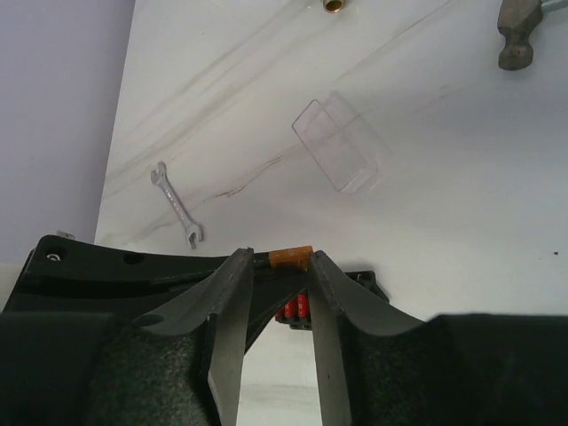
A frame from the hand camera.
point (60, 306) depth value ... 15 cm
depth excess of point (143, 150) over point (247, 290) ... 47 cm
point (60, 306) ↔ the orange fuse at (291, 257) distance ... 10 cm
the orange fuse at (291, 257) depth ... 15 cm
